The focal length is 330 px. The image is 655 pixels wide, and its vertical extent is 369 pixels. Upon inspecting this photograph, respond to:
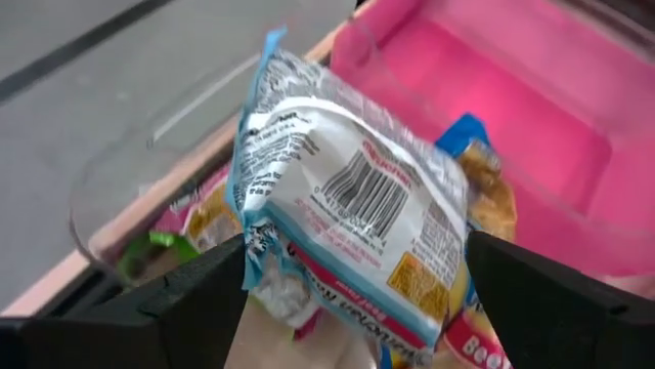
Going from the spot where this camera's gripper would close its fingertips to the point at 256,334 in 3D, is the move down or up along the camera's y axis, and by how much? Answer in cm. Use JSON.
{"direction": "down", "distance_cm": 7.6}

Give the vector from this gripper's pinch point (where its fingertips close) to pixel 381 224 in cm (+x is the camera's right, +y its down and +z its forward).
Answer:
(1.1, -0.4, 2.6)

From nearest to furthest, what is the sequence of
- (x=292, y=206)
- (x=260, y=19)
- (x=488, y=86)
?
(x=292, y=206) → (x=488, y=86) → (x=260, y=19)

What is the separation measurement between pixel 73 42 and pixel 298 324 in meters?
1.574

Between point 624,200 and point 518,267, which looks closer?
point 518,267

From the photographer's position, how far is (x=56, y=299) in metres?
0.192

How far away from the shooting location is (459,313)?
16.6cm

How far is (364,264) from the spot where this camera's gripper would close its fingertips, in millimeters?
23

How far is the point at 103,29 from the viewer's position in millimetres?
1291

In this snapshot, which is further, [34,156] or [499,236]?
[34,156]

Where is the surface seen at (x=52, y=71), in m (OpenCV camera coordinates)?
(-1.020, -0.428, 1.204)

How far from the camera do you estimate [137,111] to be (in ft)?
3.907

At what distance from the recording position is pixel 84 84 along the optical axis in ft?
3.939

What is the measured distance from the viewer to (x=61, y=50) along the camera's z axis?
123.9 centimetres

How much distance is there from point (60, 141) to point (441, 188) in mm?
1371

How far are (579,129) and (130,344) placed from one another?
39.1cm

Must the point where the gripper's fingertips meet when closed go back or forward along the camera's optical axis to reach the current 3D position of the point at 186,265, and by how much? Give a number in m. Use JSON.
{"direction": "back", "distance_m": 0.029}

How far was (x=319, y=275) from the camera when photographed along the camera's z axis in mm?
129

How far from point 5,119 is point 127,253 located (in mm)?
1360

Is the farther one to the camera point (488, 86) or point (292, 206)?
point (488, 86)

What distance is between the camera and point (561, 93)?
0.327 m

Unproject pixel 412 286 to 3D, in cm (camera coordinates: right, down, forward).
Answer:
(3.4, 4.1, 13.7)

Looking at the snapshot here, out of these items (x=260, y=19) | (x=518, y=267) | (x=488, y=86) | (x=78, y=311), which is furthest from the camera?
(x=260, y=19)

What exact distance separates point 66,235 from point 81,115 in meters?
0.428

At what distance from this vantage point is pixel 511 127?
30.6cm

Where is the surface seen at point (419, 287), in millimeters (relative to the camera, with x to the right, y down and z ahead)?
(37, 41, 138)

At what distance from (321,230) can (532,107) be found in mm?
297
